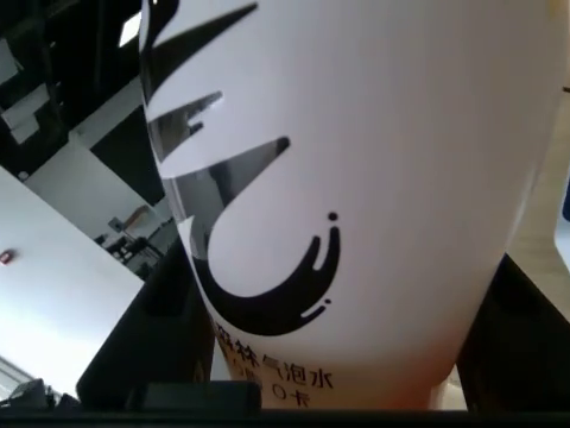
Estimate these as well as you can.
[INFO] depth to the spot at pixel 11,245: 2.81 m
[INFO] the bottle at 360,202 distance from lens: 0.06 m
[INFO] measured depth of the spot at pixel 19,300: 2.84 m
